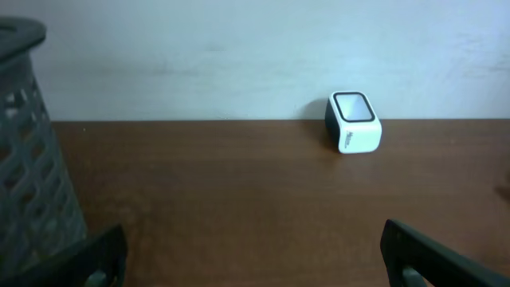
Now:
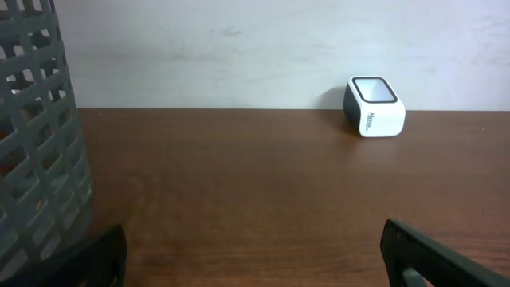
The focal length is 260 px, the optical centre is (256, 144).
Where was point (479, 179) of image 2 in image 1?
[443, 199]
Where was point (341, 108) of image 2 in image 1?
[323, 118]
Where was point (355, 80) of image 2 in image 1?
[335, 95]
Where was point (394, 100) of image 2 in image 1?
[372, 118]
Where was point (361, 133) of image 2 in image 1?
[340, 150]
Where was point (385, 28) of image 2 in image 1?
[366, 44]
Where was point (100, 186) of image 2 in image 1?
[90, 219]
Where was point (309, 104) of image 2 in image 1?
[293, 114]
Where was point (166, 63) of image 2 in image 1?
[148, 77]
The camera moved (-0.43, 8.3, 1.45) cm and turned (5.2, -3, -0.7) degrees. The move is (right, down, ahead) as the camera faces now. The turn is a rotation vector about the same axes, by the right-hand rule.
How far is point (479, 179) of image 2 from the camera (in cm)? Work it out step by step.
Same point in image 1: (443, 199)
Lens distortion: small
Corrected for the turn = (443, 199) rotated by (-5.2, 3, 0.7) degrees = (469, 230)
Shift in y = 230 − 179 = 51 px
Pixels from centre = 230 − 144 = 86 px
Depth = (focal length × move down − pixels from centre × move ahead) / shift = (260 × 8.3 − 86 × 1.45) / 51 = (2158 − 124.7) / 51 = 2033.3 / 51 = 39.9 cm
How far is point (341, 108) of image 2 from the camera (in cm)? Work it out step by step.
Same point in image 1: (323, 118)
Lens distortion: small
Corrected for the turn = (323, 118) rotated by (-5.2, 3, 0.7) degrees = (338, 142)
Shift in y = 142 − 108 = 34 px
Pixels from centre = 142 − 144 = -2 px
Depth = (focal length × move down − pixels from centre × move ahead) / shift = (260 × 8.3 − (-2) × 1.45) / 34 = (2158 − (-2.9)) / 34 = 2160.9 / 34 = 63.6 cm
